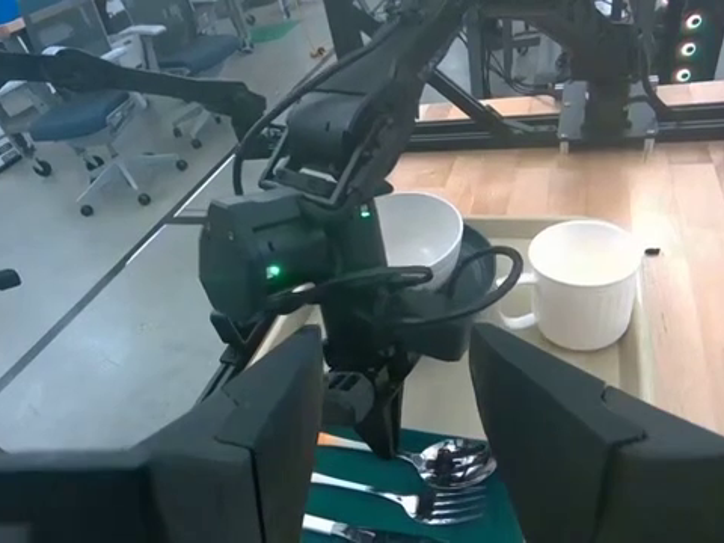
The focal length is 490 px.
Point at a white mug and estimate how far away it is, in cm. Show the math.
Location: (585, 254)
Edge pixels: (556, 344), (597, 220)
Size in the image = √((597 - 556)² + (344 - 220)²) = 131 px
Actual size ≈ 11.6 cm
Depth = focal length · actual size / size in the image = 490 · 11.6 / 131 = 43.4 cm
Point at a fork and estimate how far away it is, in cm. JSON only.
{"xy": [438, 507], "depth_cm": 35.0}
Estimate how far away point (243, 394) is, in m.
0.07
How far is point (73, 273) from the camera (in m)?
2.63
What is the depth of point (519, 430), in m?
0.08
